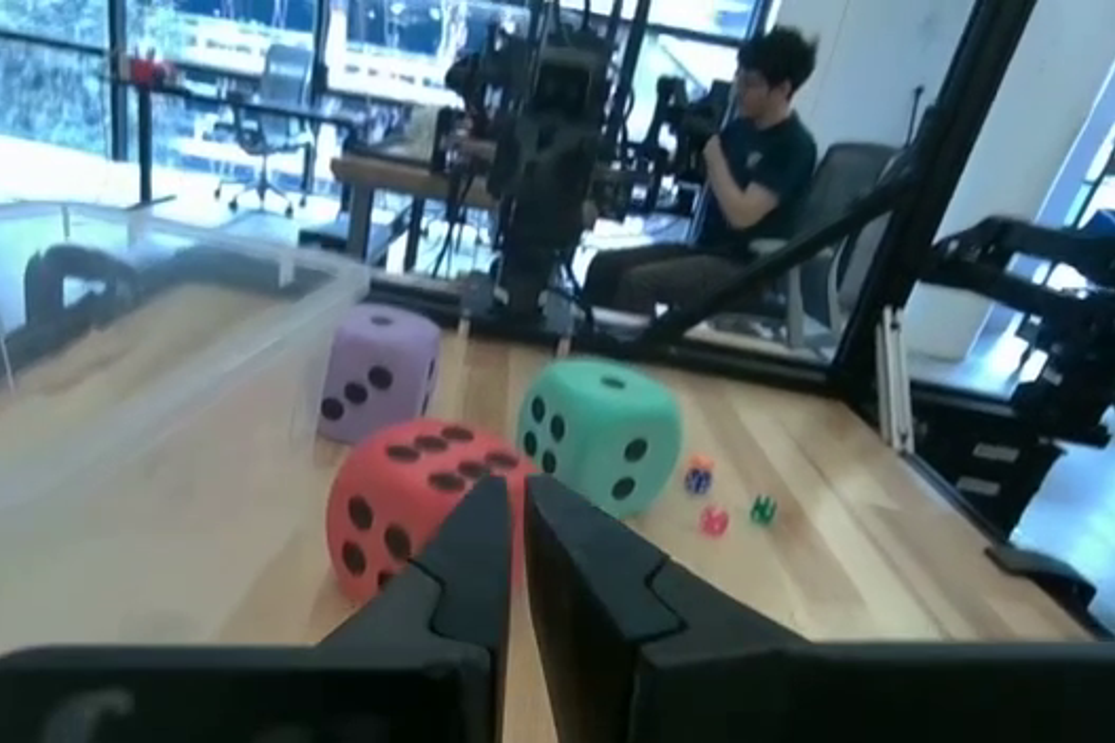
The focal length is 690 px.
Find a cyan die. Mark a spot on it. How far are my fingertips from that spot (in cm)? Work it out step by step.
Where the fingertips would meet: at (523, 506), depth ≈ 11.0 cm
Cyan die: at (598, 418), depth ≈ 41.3 cm
Ahead = object depth - fingertip depth = 41.3 - 11.0 = 30.3 cm
Right of the fingertips ≈ 7.3 cm
Down from the fingertips ≈ 0.0 cm
Distance = sqrt(ahead^2 + right^2 + down^2) = sqrt(30.3^2 + 7.3^2 + 0.0^2) = 31.2 cm
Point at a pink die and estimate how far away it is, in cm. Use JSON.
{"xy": [712, 516], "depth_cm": 45.3}
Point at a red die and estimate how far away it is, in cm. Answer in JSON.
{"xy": [410, 471], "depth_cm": 30.5}
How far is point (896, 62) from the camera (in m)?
3.78
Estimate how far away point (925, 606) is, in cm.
41.4
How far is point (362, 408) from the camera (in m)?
0.46
